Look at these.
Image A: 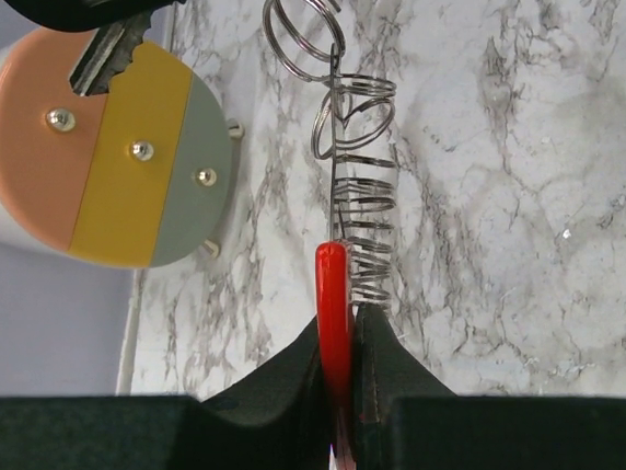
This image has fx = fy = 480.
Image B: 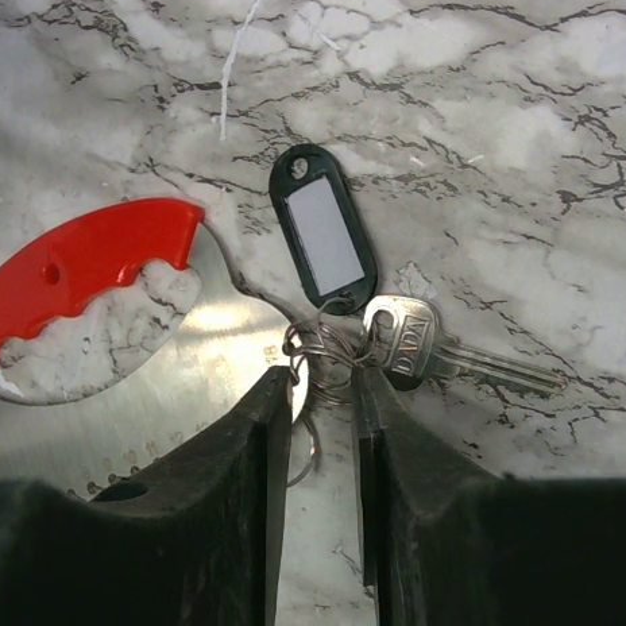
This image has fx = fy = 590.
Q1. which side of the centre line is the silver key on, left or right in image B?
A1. right

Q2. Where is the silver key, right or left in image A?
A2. left

